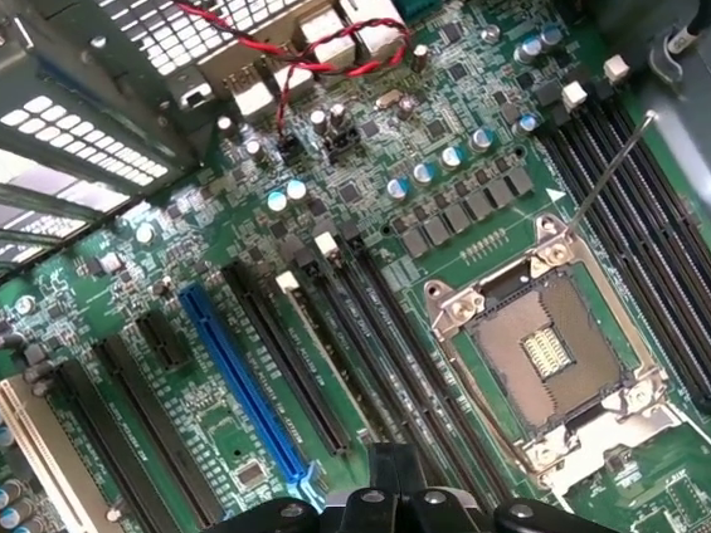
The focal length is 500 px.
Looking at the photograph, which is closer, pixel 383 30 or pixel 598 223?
pixel 383 30

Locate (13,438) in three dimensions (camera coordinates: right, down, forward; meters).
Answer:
(-0.139, 0.070, 0.197)

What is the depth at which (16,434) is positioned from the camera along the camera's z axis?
0.627ft

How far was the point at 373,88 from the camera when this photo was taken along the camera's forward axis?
213mm

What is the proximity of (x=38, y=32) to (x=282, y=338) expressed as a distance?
129 mm

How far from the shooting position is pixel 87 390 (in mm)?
204

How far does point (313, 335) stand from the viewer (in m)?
0.21

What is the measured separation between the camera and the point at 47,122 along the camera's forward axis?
0.413 feet

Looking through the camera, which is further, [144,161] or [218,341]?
[218,341]

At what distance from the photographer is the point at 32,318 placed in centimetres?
20.8

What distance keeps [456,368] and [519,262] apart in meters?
0.05

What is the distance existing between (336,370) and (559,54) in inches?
6.55

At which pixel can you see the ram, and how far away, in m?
[331,365], 0.207 m

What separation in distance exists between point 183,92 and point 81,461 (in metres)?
0.16

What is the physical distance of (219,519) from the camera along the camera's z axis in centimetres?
20.3

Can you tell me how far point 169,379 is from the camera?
0.685ft

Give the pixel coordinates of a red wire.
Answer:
(341, 67)

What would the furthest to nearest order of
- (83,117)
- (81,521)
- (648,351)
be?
(648,351) → (81,521) → (83,117)

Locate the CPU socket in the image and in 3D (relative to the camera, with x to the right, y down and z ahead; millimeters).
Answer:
[544, 351], at (81, 36, 211)

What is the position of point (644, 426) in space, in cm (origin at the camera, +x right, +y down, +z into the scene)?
(11.8, 6.6, 19.9)
